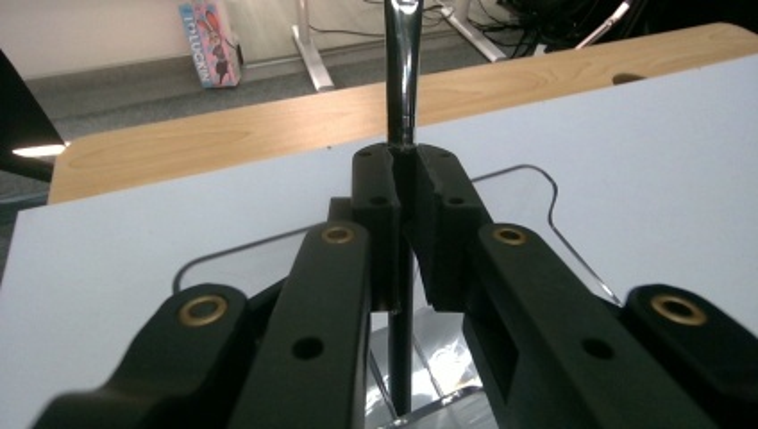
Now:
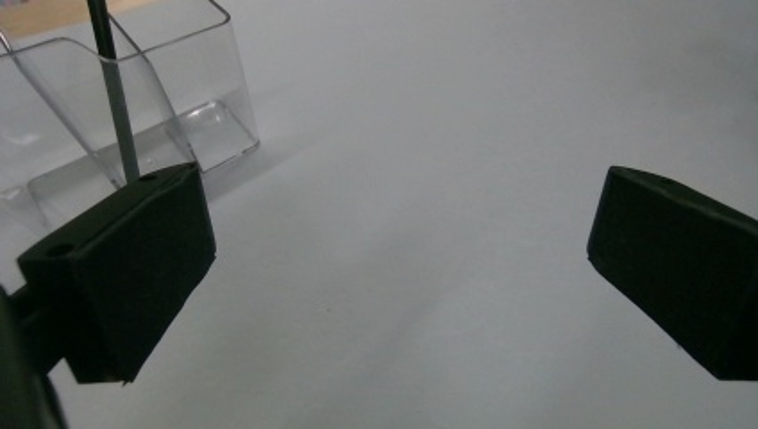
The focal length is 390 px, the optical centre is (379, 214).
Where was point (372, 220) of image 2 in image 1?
out of view
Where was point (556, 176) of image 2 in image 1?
out of view
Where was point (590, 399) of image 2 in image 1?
out of view
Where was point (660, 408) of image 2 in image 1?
out of view
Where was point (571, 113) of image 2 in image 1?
out of view
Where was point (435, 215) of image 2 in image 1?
out of view
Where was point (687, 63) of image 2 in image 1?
out of view
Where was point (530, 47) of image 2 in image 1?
out of view
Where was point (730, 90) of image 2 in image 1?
out of view
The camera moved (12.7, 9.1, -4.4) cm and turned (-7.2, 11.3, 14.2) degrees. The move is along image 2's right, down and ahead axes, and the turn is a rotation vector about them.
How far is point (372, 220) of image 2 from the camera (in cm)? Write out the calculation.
In image 1: out of view, so can't triangulate
Depth ≈ 22.8 cm
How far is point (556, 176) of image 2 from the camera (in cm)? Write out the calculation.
In image 1: out of view, so can't triangulate
Depth ≈ 25.8 cm
